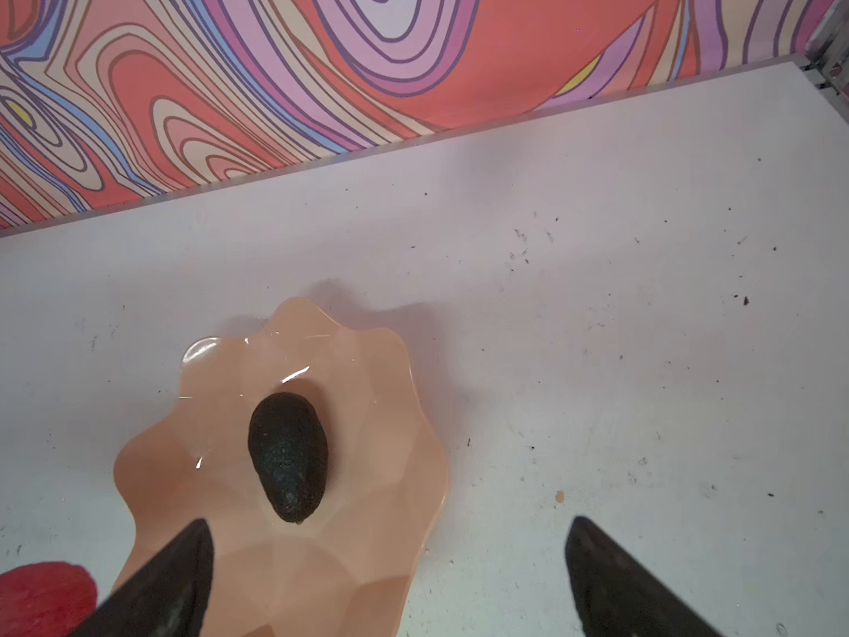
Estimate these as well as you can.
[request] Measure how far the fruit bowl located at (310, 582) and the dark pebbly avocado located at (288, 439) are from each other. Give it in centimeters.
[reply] about 9.7 cm
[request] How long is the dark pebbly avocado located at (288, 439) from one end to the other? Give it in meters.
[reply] about 0.088 m
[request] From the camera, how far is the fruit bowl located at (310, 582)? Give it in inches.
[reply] about 10.7 in
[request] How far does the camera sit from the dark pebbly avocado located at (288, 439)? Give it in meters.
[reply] about 0.283 m
